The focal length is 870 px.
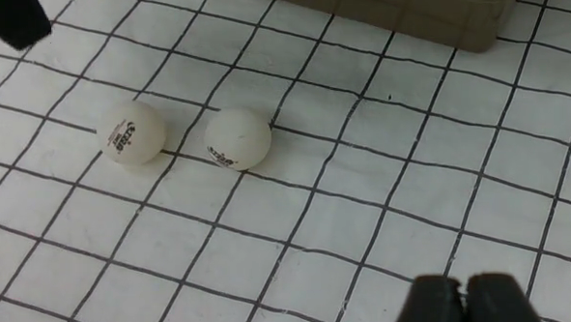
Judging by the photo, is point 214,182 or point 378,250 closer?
point 378,250

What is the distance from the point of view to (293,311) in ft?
1.635

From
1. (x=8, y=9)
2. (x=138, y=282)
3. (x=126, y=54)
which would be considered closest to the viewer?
(x=8, y=9)

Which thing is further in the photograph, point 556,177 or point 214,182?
point 214,182

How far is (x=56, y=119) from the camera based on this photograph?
24.18 inches

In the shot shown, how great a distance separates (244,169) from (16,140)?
0.519 ft

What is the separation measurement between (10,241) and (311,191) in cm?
17.9

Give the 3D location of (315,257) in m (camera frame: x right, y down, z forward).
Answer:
(0.018, 0.056, 0.516)

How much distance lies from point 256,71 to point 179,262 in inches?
5.90

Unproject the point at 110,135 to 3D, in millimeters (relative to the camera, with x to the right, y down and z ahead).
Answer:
(-105, -16, 562)

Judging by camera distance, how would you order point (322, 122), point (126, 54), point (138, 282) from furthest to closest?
point (126, 54)
point (322, 122)
point (138, 282)

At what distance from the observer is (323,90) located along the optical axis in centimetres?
59.1

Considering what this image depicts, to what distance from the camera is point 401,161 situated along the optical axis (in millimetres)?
545

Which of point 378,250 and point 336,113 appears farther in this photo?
point 336,113

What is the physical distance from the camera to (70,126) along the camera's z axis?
1.997 feet

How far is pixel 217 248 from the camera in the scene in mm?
532

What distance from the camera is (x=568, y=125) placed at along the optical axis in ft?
1.767

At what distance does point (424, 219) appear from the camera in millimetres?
518

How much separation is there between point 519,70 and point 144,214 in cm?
25.8

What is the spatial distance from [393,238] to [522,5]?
21.1 cm

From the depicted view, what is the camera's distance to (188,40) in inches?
25.20

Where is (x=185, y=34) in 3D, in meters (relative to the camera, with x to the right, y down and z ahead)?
(-0.071, -0.091, 0.643)

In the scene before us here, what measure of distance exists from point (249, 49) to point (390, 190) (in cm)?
15.9
